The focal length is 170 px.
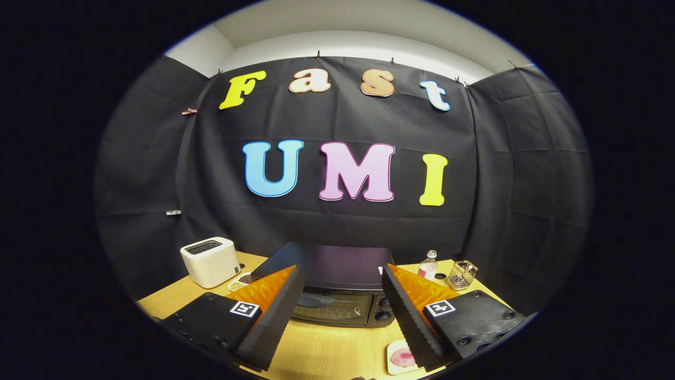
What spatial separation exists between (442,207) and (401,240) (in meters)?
0.32

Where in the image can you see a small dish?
[240, 284]

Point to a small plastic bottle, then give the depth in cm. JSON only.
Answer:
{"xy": [428, 265], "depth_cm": 45.0}

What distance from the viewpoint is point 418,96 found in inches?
32.32

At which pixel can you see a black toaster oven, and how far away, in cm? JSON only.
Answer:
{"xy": [337, 285], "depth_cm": 28.7}

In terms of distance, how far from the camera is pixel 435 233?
856mm

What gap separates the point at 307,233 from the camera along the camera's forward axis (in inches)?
32.03

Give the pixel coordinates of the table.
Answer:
(322, 353)

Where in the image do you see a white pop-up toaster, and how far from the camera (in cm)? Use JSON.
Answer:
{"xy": [209, 261], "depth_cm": 39.1}

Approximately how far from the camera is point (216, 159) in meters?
0.76

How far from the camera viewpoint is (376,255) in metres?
0.44

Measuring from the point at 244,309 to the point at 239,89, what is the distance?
1274mm

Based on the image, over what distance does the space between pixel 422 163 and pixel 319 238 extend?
2.276 ft

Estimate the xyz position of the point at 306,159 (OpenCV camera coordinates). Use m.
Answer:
(-0.173, -0.206, 0.800)

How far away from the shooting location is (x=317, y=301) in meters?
0.26

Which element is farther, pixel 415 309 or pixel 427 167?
pixel 427 167

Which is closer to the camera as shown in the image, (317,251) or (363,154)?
(317,251)

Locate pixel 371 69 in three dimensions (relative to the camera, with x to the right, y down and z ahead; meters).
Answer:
(0.184, -0.939, 0.800)

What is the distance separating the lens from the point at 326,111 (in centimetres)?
79.7

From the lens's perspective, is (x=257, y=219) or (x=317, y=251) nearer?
(x=317, y=251)

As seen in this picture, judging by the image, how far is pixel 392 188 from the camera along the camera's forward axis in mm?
829

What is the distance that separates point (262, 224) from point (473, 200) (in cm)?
123.7
